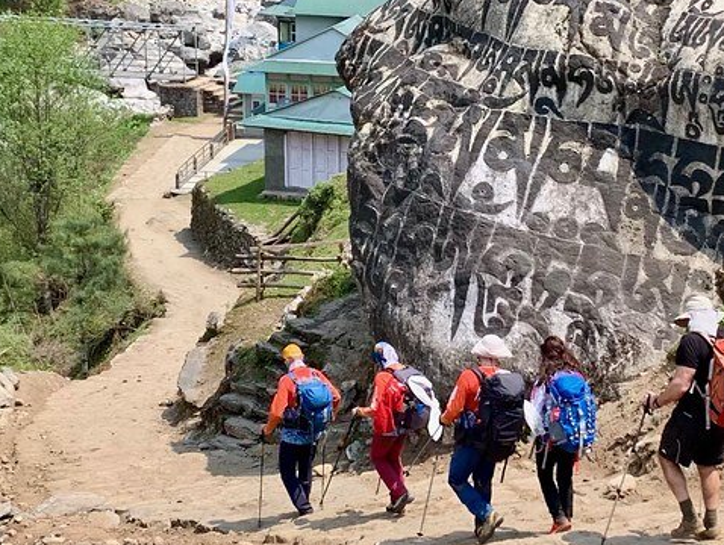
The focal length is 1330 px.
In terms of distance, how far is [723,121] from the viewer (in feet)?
46.7

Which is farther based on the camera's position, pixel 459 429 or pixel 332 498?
pixel 332 498

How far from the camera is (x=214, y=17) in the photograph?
205ft

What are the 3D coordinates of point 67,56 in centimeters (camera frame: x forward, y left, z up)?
(3147, 680, 502)

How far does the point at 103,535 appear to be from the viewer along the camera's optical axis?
44.9 ft

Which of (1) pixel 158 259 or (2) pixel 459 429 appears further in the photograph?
(1) pixel 158 259

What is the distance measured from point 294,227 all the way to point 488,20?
46.9 ft

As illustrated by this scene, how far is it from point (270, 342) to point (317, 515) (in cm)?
547

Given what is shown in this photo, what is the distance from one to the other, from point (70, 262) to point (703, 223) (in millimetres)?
17966

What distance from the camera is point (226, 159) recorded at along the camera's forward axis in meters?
42.5

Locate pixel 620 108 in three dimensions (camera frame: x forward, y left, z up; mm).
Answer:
(14849, -2920, 1859)

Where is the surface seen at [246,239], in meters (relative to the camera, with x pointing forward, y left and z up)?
(31.07, 2.65, 0.76)

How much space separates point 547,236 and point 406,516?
3637mm

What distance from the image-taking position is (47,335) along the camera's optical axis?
92.1 feet

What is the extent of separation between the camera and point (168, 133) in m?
48.7

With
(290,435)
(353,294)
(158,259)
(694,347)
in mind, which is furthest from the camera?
(158,259)

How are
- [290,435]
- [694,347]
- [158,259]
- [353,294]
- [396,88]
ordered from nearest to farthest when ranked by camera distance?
[694,347]
[290,435]
[396,88]
[353,294]
[158,259]

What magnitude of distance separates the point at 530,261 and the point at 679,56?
112 inches

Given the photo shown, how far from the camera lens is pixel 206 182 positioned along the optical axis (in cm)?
3846

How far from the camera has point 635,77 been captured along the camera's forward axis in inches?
580

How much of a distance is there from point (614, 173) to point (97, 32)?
4380cm

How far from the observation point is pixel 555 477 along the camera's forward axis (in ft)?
35.5

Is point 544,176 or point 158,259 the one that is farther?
point 158,259
